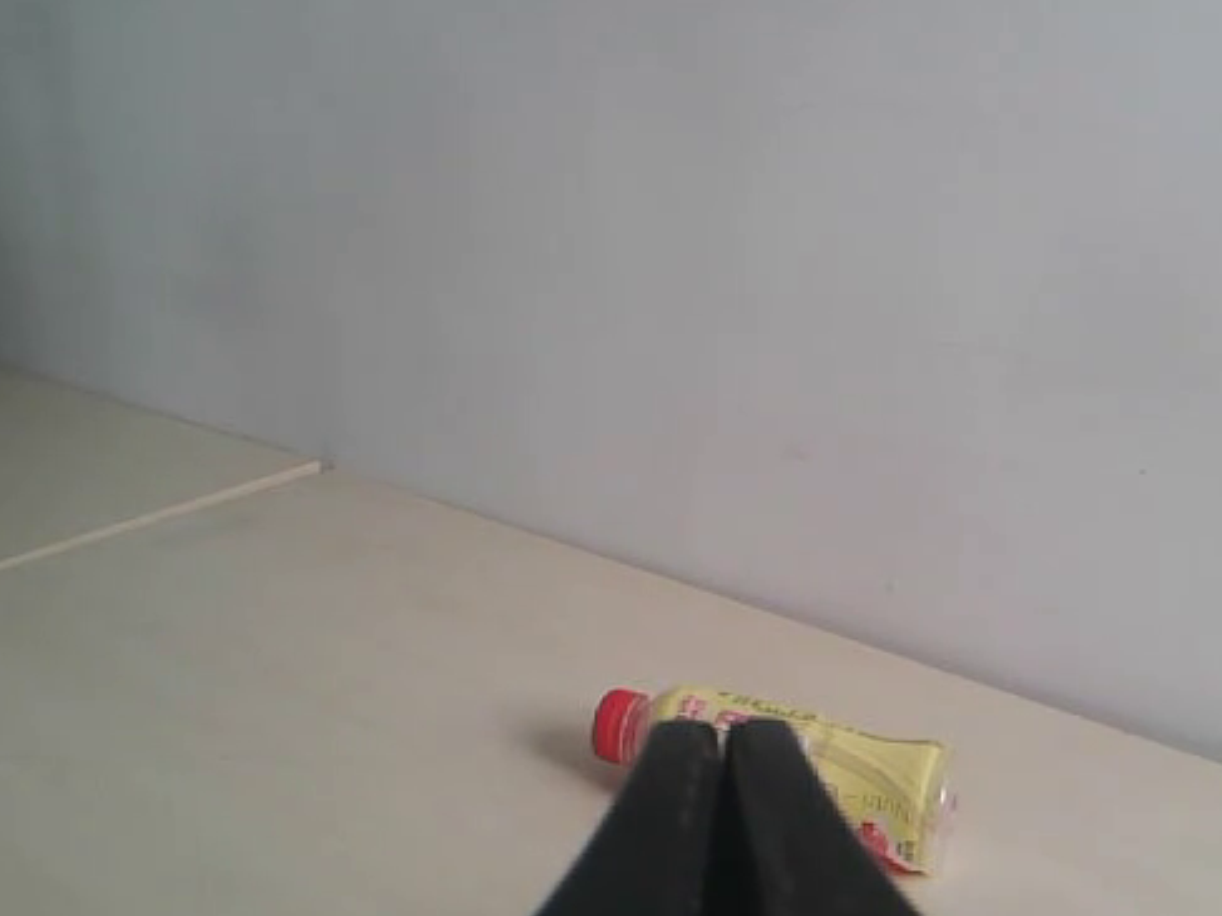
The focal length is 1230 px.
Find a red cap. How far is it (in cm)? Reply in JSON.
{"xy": [613, 708], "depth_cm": 70.3}
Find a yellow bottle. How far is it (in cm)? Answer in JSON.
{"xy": [887, 789], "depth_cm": 61.8}
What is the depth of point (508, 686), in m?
0.815
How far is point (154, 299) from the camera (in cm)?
124.9
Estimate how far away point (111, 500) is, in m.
1.082
